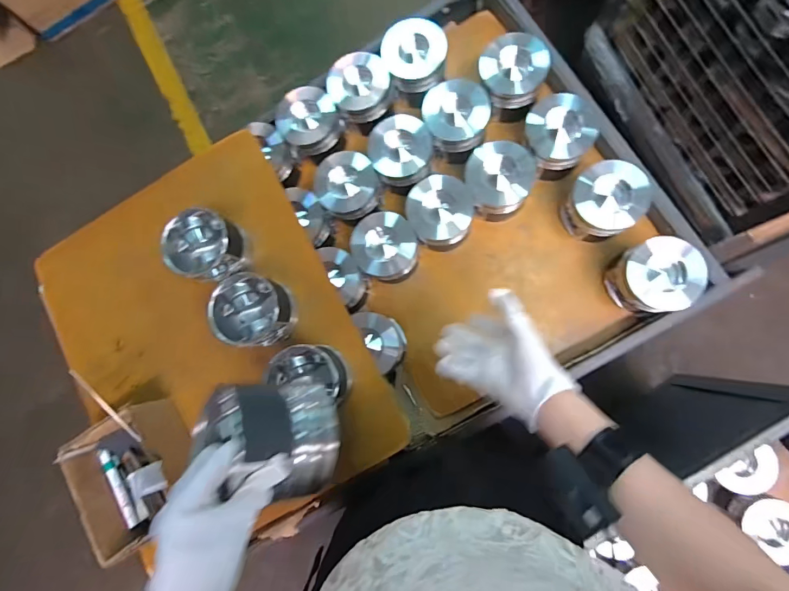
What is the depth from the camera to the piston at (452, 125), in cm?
73.6
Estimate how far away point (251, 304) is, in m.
0.609
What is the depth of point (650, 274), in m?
0.612
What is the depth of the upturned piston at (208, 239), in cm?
67.8
